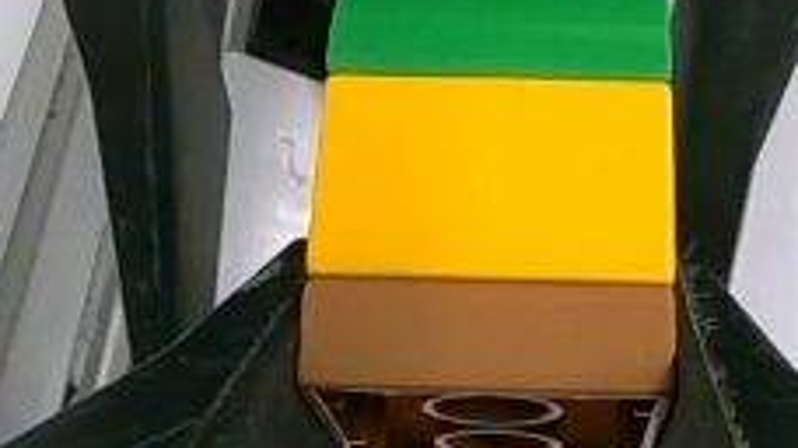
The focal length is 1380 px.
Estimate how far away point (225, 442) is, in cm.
9.4
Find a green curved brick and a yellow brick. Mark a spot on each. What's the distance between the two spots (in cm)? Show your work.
Green curved brick: pixel (432, 22), depth: about 13.0 cm
Yellow brick: pixel (533, 180), depth: about 12.2 cm
Difference in the image plane: about 1.8 cm
Depth difference = 13.0 - 12.2 = 0.8 cm
Straight-line distance = sqrt(difference in the image plane^2 + depth difference^2) = sqrt(1.8^2 + 0.8^2) = 2.0 cm
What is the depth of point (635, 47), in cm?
12.9
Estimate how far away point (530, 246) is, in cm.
11.9
